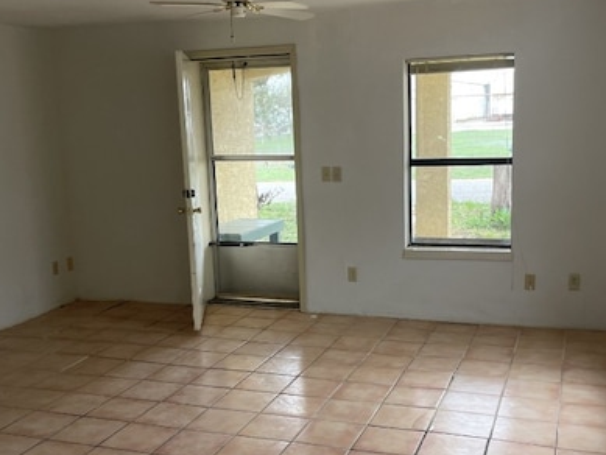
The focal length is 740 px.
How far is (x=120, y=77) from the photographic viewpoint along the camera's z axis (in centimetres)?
582

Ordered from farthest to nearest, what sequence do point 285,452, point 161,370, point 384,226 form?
point 384,226 > point 161,370 > point 285,452

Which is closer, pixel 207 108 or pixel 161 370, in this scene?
pixel 161 370

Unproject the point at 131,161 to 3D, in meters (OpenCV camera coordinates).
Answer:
(-1.37, -0.53, 5.91)

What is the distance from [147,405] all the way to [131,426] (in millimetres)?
260

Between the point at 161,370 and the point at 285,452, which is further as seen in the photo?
the point at 161,370

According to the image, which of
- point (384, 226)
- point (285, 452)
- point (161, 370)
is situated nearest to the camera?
point (285, 452)

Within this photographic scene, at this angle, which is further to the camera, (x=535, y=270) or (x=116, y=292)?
(x=116, y=292)

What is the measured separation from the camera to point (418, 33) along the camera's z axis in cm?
498

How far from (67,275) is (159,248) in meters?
0.88

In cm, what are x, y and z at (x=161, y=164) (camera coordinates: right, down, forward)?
(-111, -49, 583)

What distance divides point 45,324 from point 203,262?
1.29 m

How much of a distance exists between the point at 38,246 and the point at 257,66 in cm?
224

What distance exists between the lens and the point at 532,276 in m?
4.95

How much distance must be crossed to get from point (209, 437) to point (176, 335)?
1773 mm

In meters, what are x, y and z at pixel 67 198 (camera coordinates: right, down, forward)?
(-1.96, -0.24, 6.15)

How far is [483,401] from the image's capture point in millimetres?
3779

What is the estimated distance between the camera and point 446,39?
194 inches

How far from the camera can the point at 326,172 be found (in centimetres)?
536

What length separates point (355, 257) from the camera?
17.7 feet

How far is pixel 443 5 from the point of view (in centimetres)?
490

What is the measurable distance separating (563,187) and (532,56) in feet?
2.82

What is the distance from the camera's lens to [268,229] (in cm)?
586
